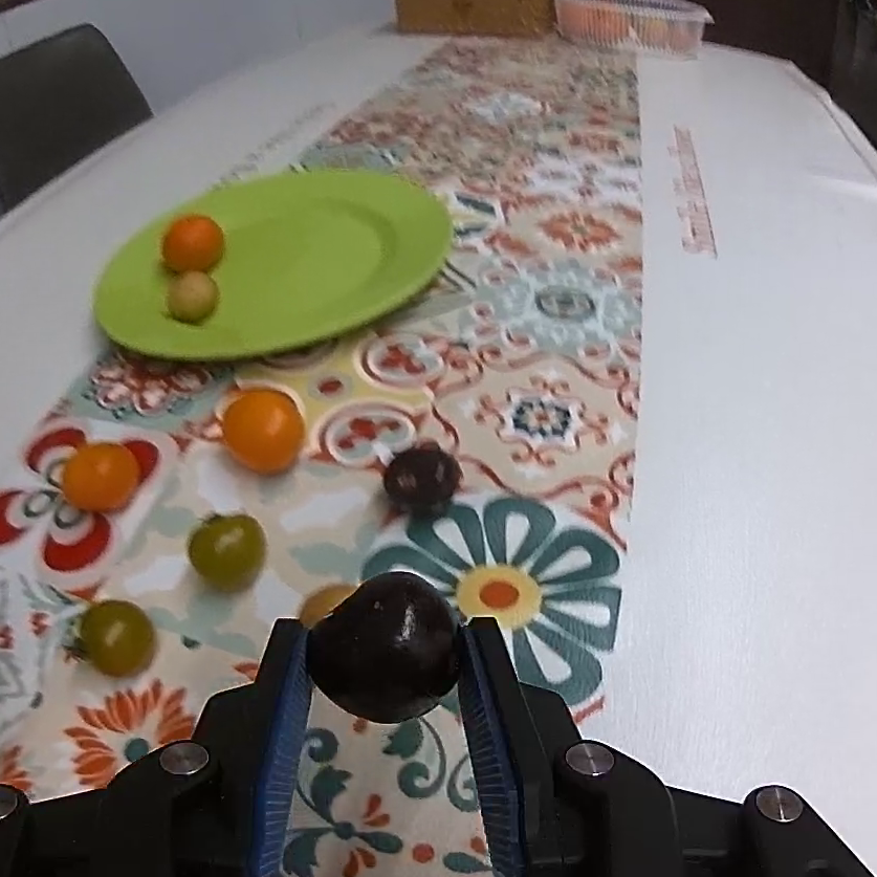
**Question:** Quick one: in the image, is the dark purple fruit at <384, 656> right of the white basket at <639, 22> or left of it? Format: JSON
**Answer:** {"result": "left"}

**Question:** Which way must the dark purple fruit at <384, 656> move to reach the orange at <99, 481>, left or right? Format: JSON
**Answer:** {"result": "left"}

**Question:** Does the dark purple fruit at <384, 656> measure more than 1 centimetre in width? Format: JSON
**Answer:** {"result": true}

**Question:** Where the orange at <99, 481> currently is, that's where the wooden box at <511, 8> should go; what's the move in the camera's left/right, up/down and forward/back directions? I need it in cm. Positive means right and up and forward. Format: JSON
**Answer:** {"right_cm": -31.7, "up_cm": -72.3, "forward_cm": -57.5}

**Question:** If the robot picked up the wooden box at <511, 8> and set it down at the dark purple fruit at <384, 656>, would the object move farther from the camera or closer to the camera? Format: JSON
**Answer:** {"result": "closer"}

